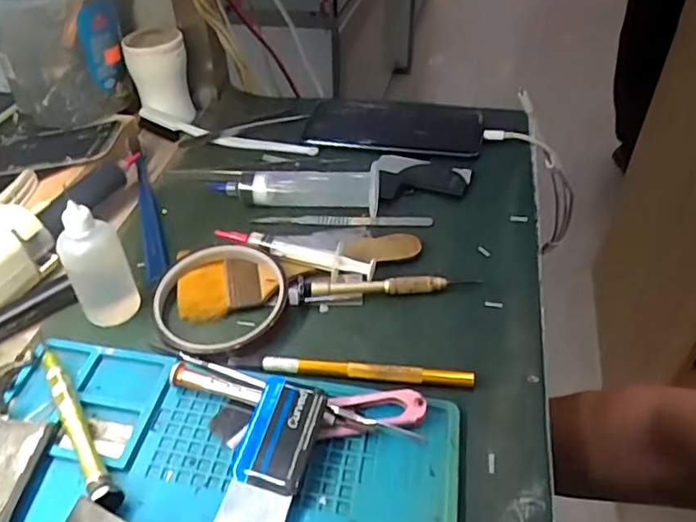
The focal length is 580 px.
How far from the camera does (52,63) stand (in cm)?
48.0

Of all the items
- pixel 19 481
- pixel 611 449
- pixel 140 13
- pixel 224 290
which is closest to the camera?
pixel 19 481

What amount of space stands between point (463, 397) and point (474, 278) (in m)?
0.088

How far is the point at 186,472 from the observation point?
0.281m

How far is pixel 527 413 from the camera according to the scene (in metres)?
0.303

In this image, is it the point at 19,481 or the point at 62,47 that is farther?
the point at 62,47

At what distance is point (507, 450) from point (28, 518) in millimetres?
232

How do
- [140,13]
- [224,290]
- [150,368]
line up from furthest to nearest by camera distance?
[140,13]
[224,290]
[150,368]

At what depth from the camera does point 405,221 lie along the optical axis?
0.418m

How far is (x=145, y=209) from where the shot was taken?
0.431m

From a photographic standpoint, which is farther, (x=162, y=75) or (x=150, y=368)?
(x=162, y=75)

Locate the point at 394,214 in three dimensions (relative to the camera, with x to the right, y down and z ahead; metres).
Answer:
(0.034, -0.034, 0.424)

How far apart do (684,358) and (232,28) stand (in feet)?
2.392

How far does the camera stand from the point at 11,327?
34.3 centimetres

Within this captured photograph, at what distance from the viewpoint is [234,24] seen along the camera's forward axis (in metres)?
0.484

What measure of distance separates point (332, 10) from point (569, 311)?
2.978 ft

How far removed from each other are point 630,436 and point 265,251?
0.298m

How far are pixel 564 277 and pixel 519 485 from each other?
1.281 meters

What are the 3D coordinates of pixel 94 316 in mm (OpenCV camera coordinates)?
(-159, 35, 350)

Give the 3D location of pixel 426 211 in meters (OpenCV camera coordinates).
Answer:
(0.057, -0.036, 0.424)

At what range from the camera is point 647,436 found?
1.421 feet

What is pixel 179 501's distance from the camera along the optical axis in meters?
0.270
